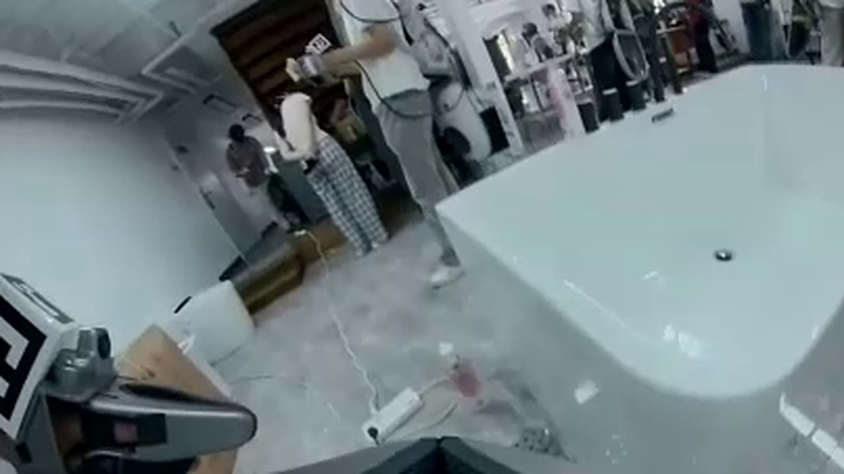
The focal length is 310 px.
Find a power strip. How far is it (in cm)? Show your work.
Location: (395, 414)
Edges: (367, 438), (418, 395)
Apparent size = √((418 − 367)² + (438 − 395)²) = 67 px
Actual size ≈ 21.6 cm
Distance from the camera = focal length × actual size ÷ apparent size = 310 × 21.6 ÷ 67 = 99.9 cm
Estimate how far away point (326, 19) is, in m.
2.696
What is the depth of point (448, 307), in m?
1.398
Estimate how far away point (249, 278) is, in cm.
277.0
